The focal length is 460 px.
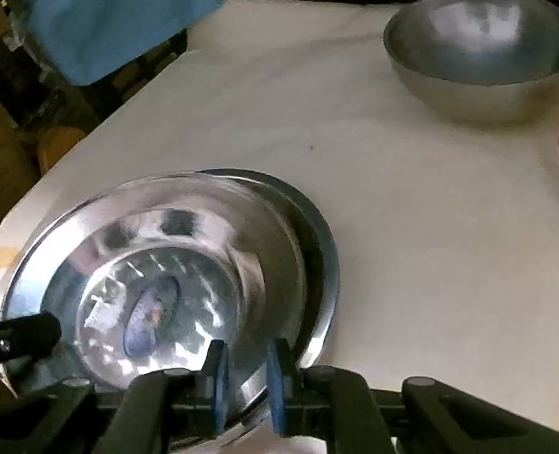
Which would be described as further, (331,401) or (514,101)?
(514,101)

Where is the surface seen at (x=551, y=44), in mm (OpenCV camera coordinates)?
(178, -116, 237)

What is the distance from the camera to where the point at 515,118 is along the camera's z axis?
0.232 m

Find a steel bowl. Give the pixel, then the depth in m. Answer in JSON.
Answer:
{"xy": [483, 59], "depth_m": 0.276}

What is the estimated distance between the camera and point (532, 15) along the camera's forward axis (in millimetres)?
251

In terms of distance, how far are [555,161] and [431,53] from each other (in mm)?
112

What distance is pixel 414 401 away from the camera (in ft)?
0.255

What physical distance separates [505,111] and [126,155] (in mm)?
279

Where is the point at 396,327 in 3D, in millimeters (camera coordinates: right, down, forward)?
(56, 47, 205)

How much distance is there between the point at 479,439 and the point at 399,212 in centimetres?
18.7

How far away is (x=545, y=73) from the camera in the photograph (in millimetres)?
237

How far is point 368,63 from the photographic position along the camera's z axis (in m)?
0.337

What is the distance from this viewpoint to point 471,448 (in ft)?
0.198

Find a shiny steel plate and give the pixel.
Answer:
(173, 257)

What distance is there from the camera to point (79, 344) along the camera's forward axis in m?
0.171

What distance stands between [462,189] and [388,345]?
100 mm

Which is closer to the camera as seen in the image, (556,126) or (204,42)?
(556,126)

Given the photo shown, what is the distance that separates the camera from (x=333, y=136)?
30.0 cm
